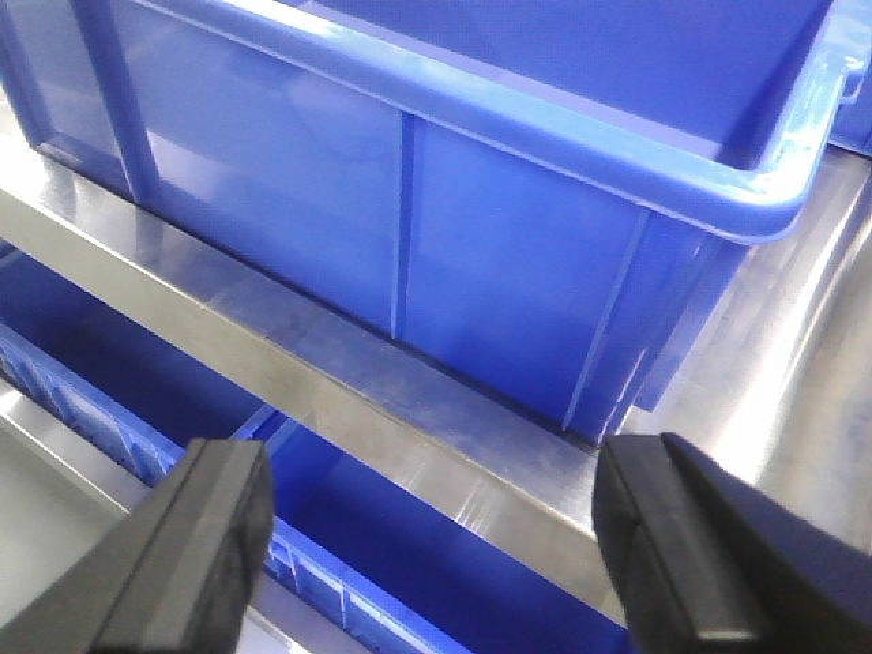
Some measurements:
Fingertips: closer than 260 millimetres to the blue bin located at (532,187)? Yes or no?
yes

